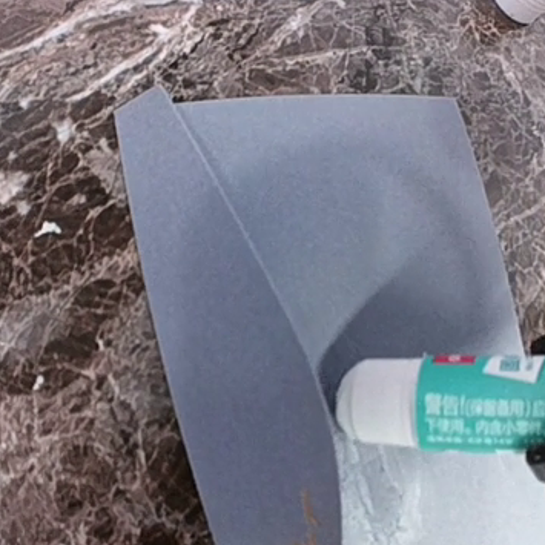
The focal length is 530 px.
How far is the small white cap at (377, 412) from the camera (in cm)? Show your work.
Real span ≈ 2.0 cm
Endpoints: (376, 443), (379, 360)
Span in the image = sqrt((379 - 376)^2 + (443 - 360)^2) = 83 px
Depth = focal length * real span / span in the image = 530 * 2.0 / 83 = 12.8 cm
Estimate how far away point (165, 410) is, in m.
0.12
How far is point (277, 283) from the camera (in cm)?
13.1
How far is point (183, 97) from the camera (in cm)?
12.5
